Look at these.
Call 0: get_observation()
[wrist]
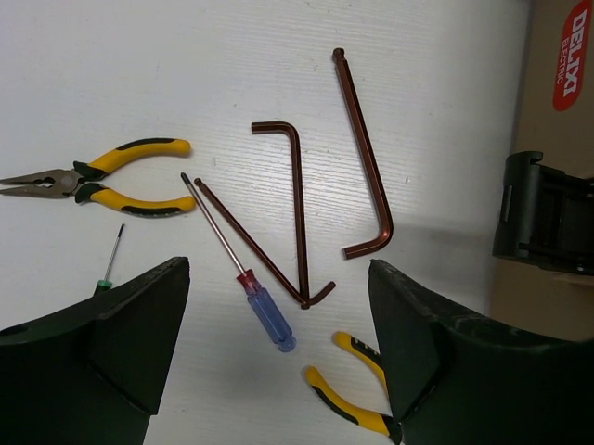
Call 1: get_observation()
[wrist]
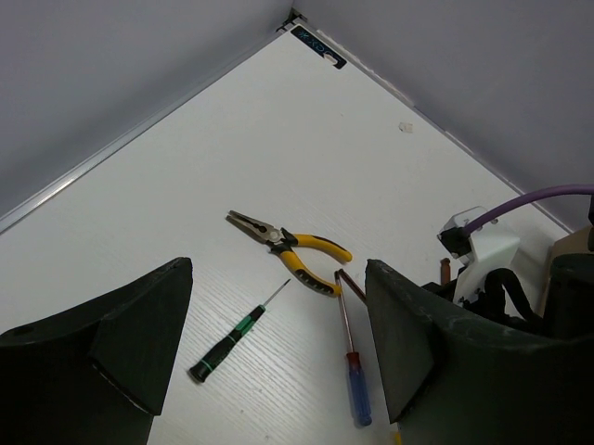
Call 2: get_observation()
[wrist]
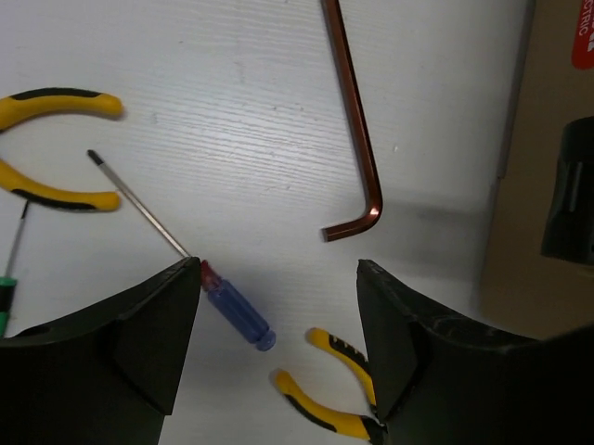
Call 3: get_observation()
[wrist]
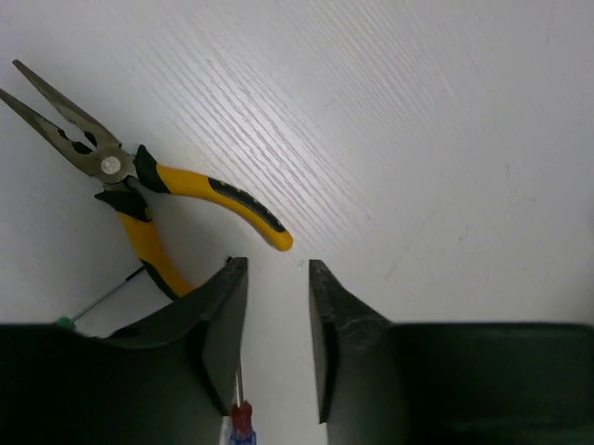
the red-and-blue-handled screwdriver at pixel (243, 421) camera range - 229 mm
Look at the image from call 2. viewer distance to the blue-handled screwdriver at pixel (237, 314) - 240 mm
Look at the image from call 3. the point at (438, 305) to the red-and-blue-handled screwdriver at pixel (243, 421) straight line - 157 mm
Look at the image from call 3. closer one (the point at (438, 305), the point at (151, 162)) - the point at (151, 162)
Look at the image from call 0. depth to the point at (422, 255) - 311 mm
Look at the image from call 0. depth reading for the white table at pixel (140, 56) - 314 mm
